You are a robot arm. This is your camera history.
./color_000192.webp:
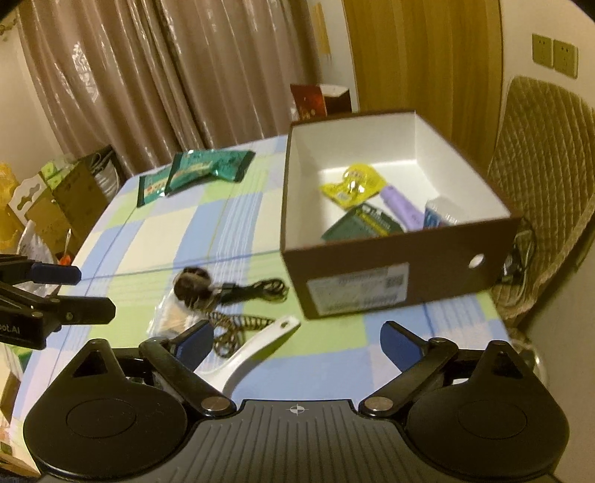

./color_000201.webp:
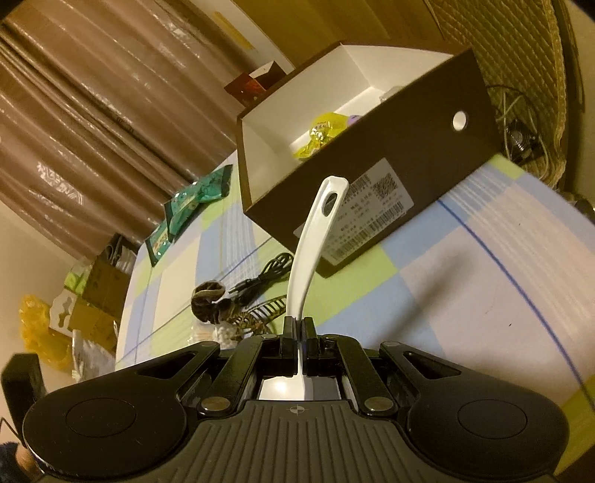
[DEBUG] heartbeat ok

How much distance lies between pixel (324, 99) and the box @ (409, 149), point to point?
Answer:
~337 mm.
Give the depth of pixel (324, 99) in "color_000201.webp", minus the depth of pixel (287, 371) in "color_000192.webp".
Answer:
183 mm.
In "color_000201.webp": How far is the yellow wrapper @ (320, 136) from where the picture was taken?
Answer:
~426 mm.
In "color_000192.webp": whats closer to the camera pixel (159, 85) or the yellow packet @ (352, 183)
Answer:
The yellow packet @ (352, 183).
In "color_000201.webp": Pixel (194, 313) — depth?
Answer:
~334 mm.
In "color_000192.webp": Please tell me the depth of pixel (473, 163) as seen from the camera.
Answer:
~293 mm.
